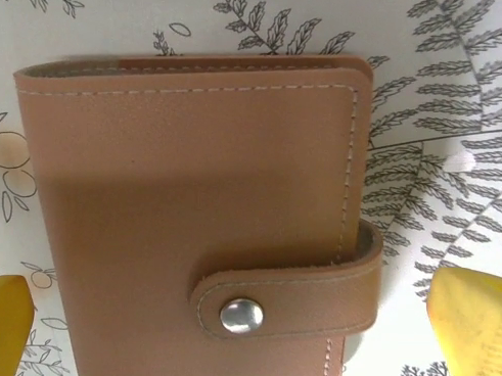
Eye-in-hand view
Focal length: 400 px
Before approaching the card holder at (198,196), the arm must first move 0.7 centimetres left and 2.5 centimetres up.
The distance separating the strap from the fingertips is 1.7 centimetres.
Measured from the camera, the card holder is 8.5 centimetres away.
